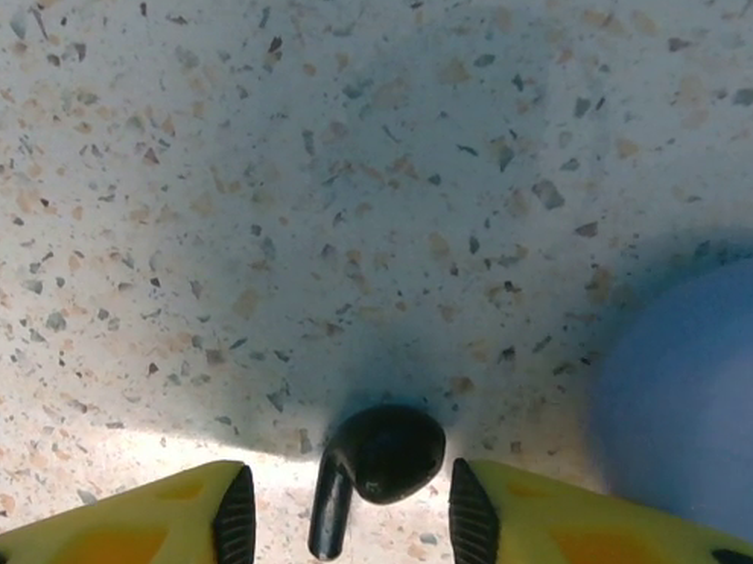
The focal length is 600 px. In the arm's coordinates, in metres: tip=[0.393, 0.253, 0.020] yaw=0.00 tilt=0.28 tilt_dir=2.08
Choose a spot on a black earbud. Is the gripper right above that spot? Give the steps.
Black earbud: pixel (387, 453)
Spot straight below the gripper: (351, 490)
Gap right in the picture ≈ 0.006 m
Gap up in the picture ≈ 0.007 m
Picture right, in the arm's axes = (cos(yaw), sin(yaw)) = (cos(0.00), sin(0.00)) = (1.000, 0.000)
Picture up, in the arm's axes = (-sin(yaw), cos(yaw)) = (0.000, 1.000)
Move = gap right · picture right + gap up · picture up = 0.006 · (1.000, 0.000) + 0.007 · (0.000, 1.000) = (0.006, 0.007) m
New position = tip + move = (0.393, 0.253) + (0.006, 0.007) = (0.399, 0.260) m
Distance to move = √(0.006² + 0.007²) = 0.009 m
Lined up (within 0.02 m)? 0.009 < 0.02, so yes
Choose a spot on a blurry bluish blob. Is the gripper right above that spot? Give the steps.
Blurry bluish blob: pixel (721, 415)
Spot straight below the gripper: (351, 490)
Gap right in the picture ≈ 0.049 m
Gap up in the picture ≈ 0.018 m
Picture right, in the arm's axes = (cos(yaw), sin(yaw)) = (cos(0.00), sin(0.00)) = (1.000, 0.000)
Picture up, in the arm's axes = (-sin(yaw), cos(yaw)) = (0.000, 1.000)
Move = gap right · picture right + gap up · picture up = 0.049 · (1.000, 0.000) + 0.018 · (0.000, 1.000) = (0.049, 0.018) m
New position = tip + move = (0.393, 0.253) + (0.049, 0.018) = (0.442, 0.271) m
Distance to move = √(0.049² + 0.018²) = 0.052 m
Lined up (within 0.02 m)? 0.052 ≥ 0.02, so no
